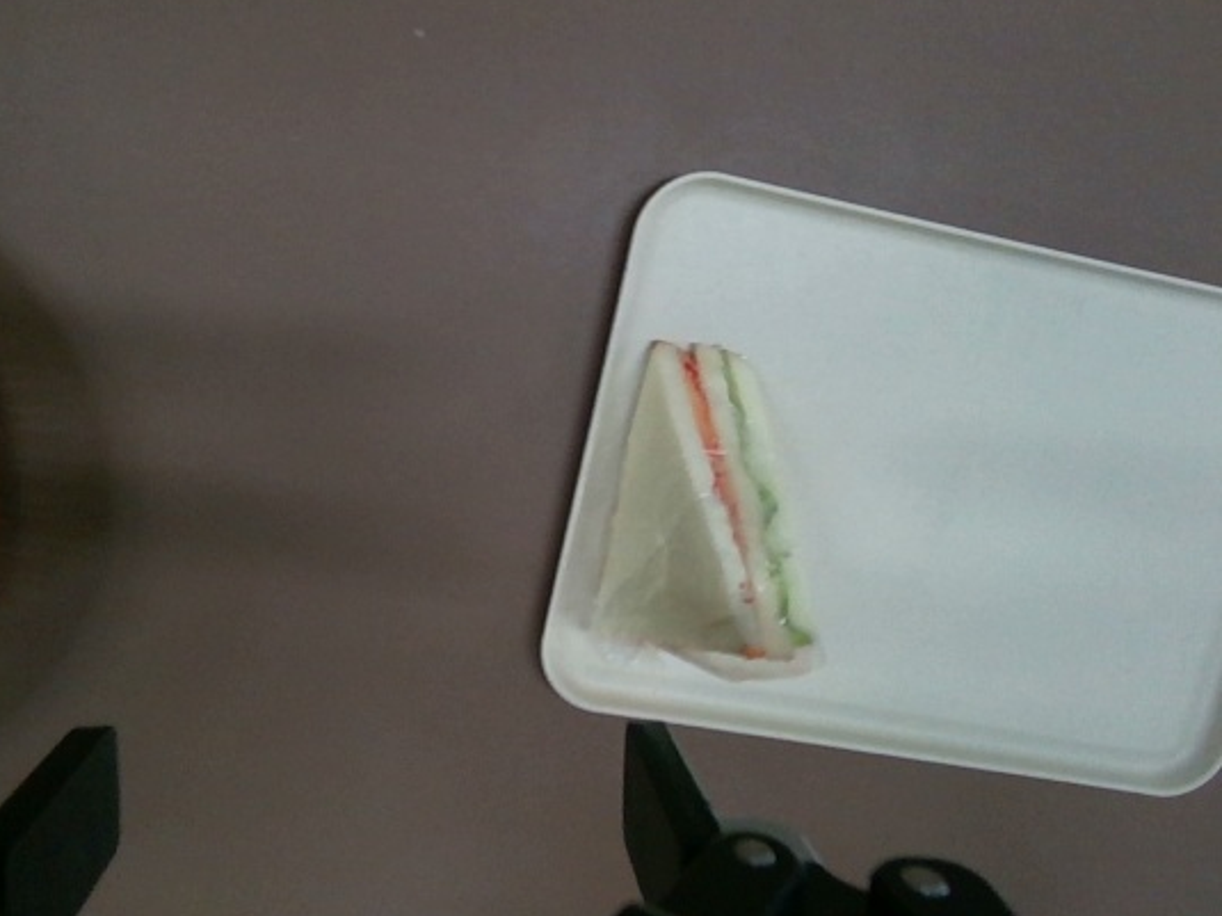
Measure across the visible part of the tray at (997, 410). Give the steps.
Physical size: about 26.7 cm
Opposite edges: (874, 750), (952, 228)
Size in the image = sqrt((952 - 874)^2 + (750 - 228)^2) = 528 px
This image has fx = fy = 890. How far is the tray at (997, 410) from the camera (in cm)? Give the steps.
Distance from the camera = focal length * physical size / size in the image = 890 * 26.7 / 528 = 45.0 cm
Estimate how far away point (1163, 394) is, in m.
0.443
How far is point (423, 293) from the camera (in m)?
0.411
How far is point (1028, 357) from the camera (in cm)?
43.5
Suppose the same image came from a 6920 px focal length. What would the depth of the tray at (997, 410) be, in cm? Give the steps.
Distance from the camera = focal length * physical size / size in the image = 6920 * 26.7 / 528 = 349.9 cm
